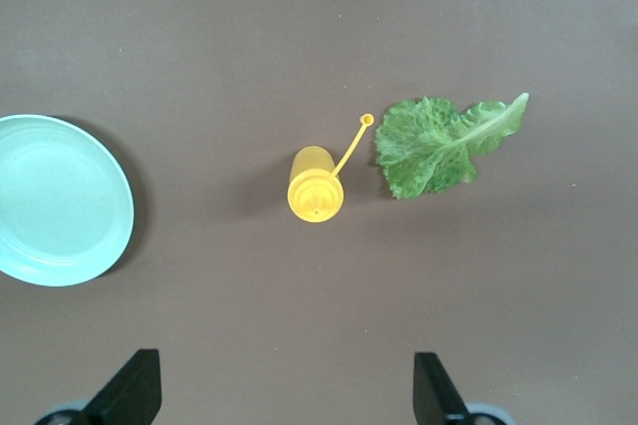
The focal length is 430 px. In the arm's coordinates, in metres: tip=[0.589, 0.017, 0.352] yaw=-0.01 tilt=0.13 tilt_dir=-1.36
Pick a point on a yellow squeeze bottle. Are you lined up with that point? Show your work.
Yellow squeeze bottle: at (315, 192)
Where the gripper would land: (296, 216)
Offset right in the picture ≈ 0.016 m
Offset up in the picture ≈ 0.021 m
Picture right, in the arm's axes = (cos(yaw), sin(yaw)) = (cos(-0.01), sin(-0.01)) = (1.000, -0.010)
Picture up, in the arm's axes = (-sin(yaw), cos(yaw)) = (0.010, 1.000)
Move = offset right × picture right + offset up × picture up = 0.016 × (1.000, -0.010) + 0.021 × (0.010, 1.000) = (0.016, 0.021) m
Target = tip + move = (0.589, 0.017) + (0.016, 0.021) = (0.605, 0.038) m
Distance to move = √(0.016² + 0.021²) = 0.026 m
Lined up (within 0.02 m)? 0.026 ≥ 0.02, so no
